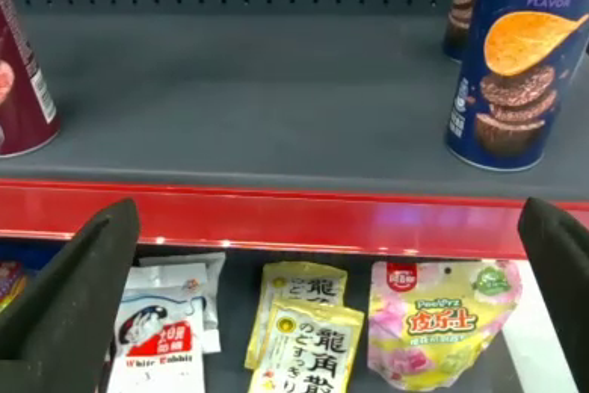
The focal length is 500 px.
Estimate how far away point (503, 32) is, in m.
0.277
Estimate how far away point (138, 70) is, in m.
0.454
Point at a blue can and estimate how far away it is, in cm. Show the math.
Pixel: (539, 0)
Endpoints: (467, 46), (574, 69)
Size in pixels = √((574 - 467)² + (69 - 46)²) = 109 px
Real size ≈ 6.1 cm
Distance = focal length · real size / size in pixels = 500 · 6.1 / 109 = 28.0 cm
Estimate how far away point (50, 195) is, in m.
0.336
